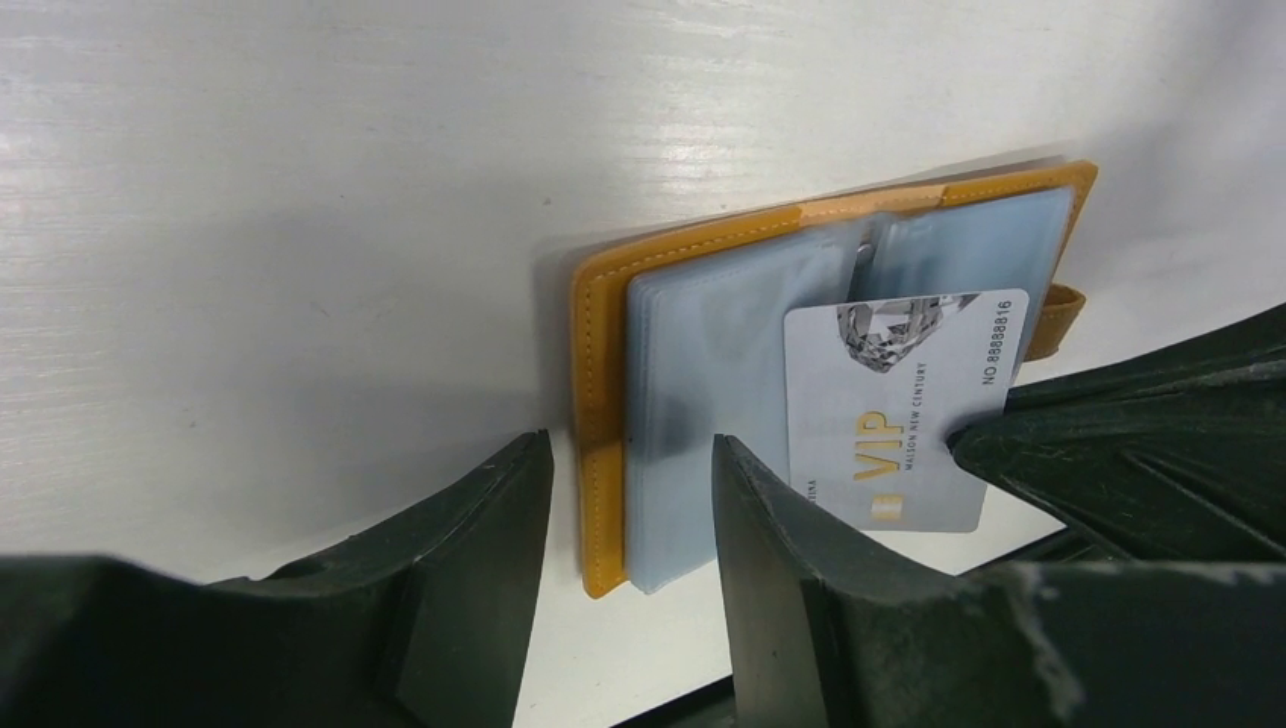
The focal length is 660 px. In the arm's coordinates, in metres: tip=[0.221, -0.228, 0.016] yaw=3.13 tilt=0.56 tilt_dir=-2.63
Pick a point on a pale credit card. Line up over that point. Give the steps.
Pale credit card: at (895, 410)
Going straight down, the gripper lands at: (630, 444)
Offset right in the picture: about 0.071 m
Offset up in the picture: about -0.007 m, ignoring height (the point only appears above the landing spot because of the viewpoint)
Picture right, in the arm's axes = (cos(yaw), sin(yaw)) = (cos(3.13), sin(3.13)) = (-1.000, 0.012)
Picture up, in the arm's axes = (-sin(yaw), cos(yaw)) = (-0.012, -1.000)
Move = offset right * picture right + offset up * picture up = 0.071 * (-1.000, 0.012) + (-0.007) * (-0.012, -1.000) = (-0.071, 0.008) m
New position = tip + move = (0.221, -0.228) + (-0.071, 0.008) = (0.150, -0.220) m
Length of the move = sqrt((-0.071)^2 + 0.008^2) = 0.071 m
Lined up to begin with (within 0.02 m)? 0.071 >= 0.02, so no
